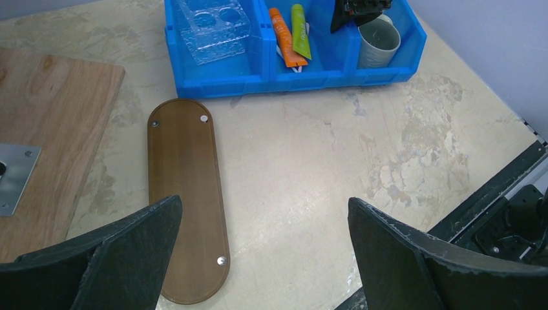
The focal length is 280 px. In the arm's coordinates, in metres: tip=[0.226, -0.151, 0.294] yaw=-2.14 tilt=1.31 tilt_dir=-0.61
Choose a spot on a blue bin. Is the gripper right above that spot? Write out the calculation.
Blue bin: pixel (236, 77)
Where the gripper would land: (238, 261)
Gap right in the picture ≈ -0.026 m
Gap up in the picture ≈ 0.281 m
Picture right, in the arm's axes = (cos(yaw), sin(yaw)) = (cos(-2.14), sin(-2.14)) = (-0.539, -0.842)
Picture up, in the arm's axes = (-sin(yaw), cos(yaw)) = (0.842, -0.539)
Move = gap right * picture right + gap up * picture up = -0.026 * (-0.539, -0.842) + 0.281 * (0.842, -0.539) = (0.251, -0.130) m
Target = tip + move = (0.226, -0.151) + (0.251, -0.130) = (0.477, -0.281) m
Distance to move = sqrt(0.251^2 + (-0.130)^2) = 0.283 m
Lined up (within 0.02 m)? 0.283 >= 0.02, so no
